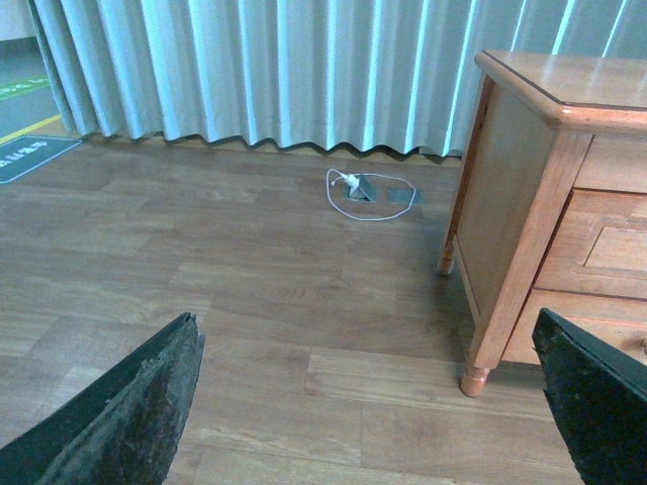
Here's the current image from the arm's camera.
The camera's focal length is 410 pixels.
Give me the range from the camera to the curtain near column 303, row 71. In meters, please. Reply in plain English.

Approximately 1.51 m.

Is the camera more than 0.4 m away from the wood floor near column 253, row 293?

yes

From the camera's point of view, which is nearer: point column 379, row 198 or point column 287, row 438? Reply in plain English.

Point column 287, row 438 is closer.

Please tell me the depth of point column 335, row 318 as seen from the camera. In meters, please. Reply in plain English.

Approximately 0.89 m.

Which one is closer to the lens, point column 347, row 416 or point column 51, row 36, in this image? Reply in plain English.

That would be point column 347, row 416.

Which one is less deep in the scene, point column 41, row 199 or point column 253, row 161? Reply in plain English.

That would be point column 41, row 199.

Can you measure the curtain near column 303, row 71 to the wood floor near column 253, row 293? In meters, please. Reply in plain English.

About 0.96 m, straight-line.

